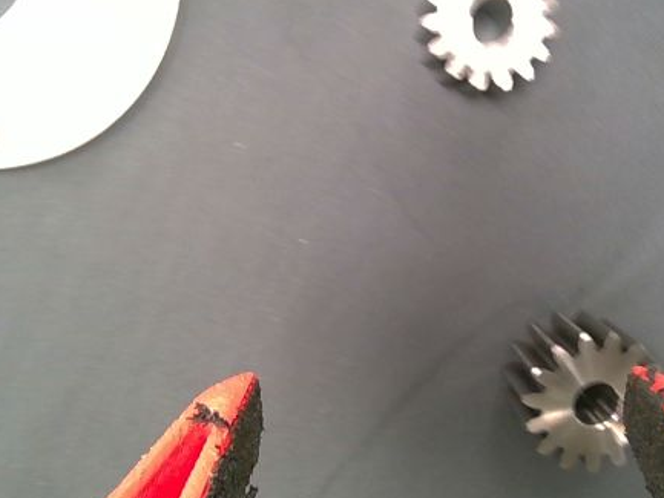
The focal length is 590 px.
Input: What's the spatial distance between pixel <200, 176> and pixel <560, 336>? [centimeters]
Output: 14.8cm.
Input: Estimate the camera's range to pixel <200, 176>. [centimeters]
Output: 21.5cm.
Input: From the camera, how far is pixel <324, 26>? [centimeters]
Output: 20.3cm.
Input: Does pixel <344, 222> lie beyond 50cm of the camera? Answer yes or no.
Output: No.
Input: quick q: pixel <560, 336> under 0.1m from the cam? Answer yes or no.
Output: No.
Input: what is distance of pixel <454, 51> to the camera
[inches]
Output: 7.8in.
